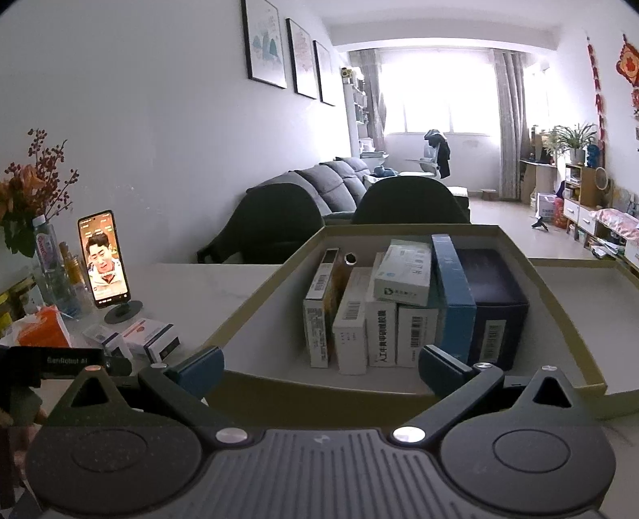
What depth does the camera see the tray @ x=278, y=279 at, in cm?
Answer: The depth is 27.9 cm.
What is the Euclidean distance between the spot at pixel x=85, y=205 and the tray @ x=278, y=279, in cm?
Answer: approx 73.2 cm
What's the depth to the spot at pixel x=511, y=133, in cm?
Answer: 350.8 cm.
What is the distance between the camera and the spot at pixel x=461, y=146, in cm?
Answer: That's 389.7 cm.
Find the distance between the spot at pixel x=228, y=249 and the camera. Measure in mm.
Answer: I'd estimate 1221 mm.
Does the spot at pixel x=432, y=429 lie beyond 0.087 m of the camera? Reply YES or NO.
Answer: NO
